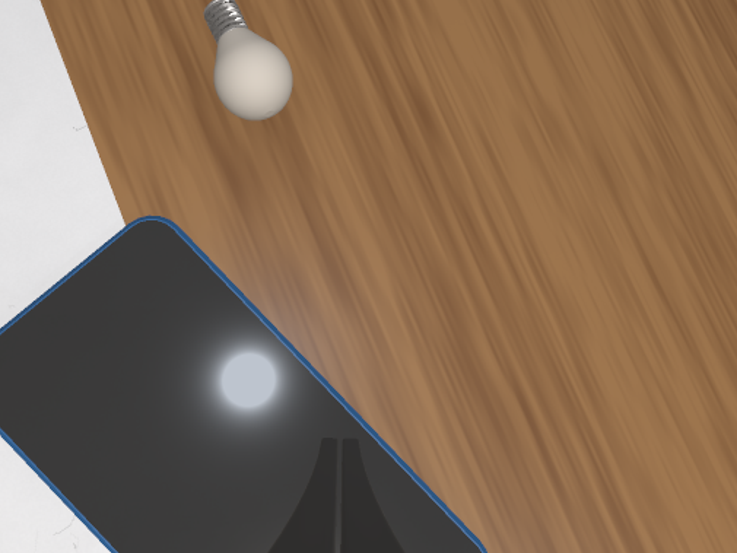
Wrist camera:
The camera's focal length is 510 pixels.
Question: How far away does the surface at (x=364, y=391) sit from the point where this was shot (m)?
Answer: 0.169 m

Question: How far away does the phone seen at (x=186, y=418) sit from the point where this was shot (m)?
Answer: 0.147 m

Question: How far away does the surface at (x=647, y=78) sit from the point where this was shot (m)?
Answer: 0.216 m

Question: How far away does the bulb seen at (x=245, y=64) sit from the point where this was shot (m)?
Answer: 0.152 m

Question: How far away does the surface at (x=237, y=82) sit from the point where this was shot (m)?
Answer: 0.153 m

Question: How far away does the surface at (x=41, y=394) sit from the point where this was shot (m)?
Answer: 0.140 m

